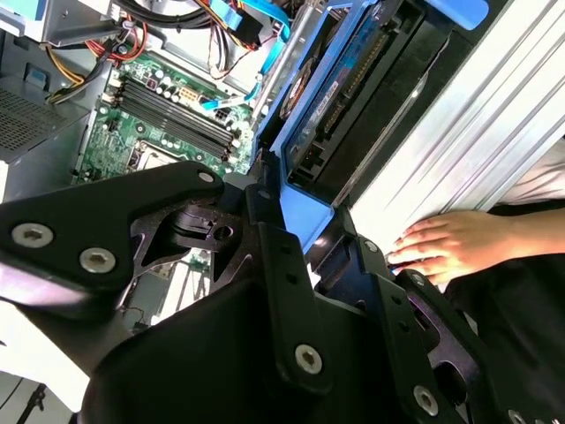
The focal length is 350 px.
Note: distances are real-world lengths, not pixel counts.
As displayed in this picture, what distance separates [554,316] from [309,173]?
67.9 cm

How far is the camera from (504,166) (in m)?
0.462

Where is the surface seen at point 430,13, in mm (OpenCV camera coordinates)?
(51, -67, 118)

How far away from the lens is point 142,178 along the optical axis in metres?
0.092

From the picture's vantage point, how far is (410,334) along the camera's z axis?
0.275 ft

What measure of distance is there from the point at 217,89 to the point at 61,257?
0.366m

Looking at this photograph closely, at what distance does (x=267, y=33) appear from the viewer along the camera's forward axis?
36.7 centimetres

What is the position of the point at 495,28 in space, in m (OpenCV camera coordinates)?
(0.236, -0.199, 0.380)

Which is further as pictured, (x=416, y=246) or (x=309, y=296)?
(x=416, y=246)

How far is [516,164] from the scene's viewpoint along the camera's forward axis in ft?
1.514

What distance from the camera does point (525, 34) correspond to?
1.256 feet

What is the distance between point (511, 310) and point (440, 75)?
626 millimetres

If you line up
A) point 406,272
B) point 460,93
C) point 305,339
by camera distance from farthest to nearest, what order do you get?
1. point 460,93
2. point 406,272
3. point 305,339

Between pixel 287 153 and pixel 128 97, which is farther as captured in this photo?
pixel 128 97

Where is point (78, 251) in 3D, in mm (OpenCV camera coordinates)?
(-38, 8, 65)

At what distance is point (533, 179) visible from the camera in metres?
0.700

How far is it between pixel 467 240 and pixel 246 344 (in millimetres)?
477

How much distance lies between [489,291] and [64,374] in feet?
2.777

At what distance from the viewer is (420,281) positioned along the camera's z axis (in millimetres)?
118

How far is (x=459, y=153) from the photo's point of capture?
45.4cm

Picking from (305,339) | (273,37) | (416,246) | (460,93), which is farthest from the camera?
(416,246)

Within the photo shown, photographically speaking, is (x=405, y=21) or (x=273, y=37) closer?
(x=405, y=21)

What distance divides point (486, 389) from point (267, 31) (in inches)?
14.60
